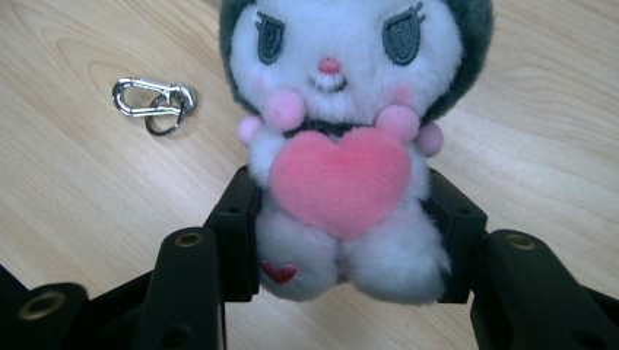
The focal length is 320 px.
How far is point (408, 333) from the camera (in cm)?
17.7
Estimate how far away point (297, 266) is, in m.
0.078
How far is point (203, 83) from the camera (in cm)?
20.0
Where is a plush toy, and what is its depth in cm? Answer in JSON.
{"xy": [349, 69], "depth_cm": 7.4}
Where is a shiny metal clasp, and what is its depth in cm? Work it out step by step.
Position in the image: (174, 101)
Opposite edges: (114, 101), (189, 113)
Size in pixels = √((189 - 114)² + (113 - 101)²) = 76 px
Physical size ≈ 4.5 cm
Distance = focal length · physical size / size in pixels = 320 · 4.5 / 76 = 18.9 cm
